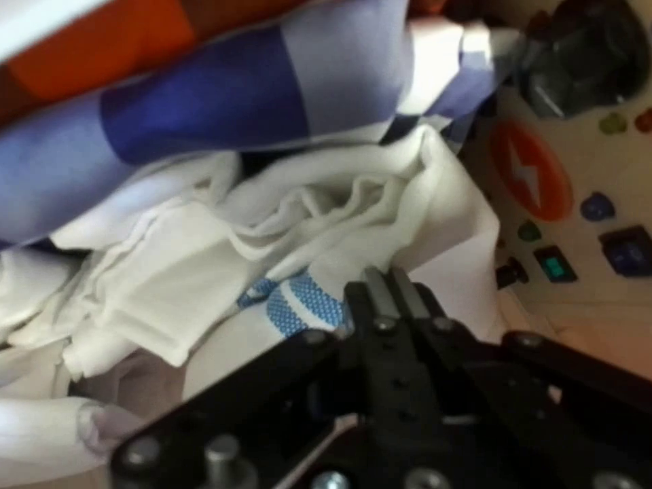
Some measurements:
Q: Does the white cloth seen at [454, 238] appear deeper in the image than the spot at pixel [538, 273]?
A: No
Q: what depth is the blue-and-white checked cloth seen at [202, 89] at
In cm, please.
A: 10.4 centimeters
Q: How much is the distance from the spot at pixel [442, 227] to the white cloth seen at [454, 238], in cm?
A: 0.7 centimeters
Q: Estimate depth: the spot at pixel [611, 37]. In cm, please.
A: 10.7 centimeters
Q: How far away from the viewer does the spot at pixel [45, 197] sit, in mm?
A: 113 millimeters
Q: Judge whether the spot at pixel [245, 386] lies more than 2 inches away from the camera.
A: Yes
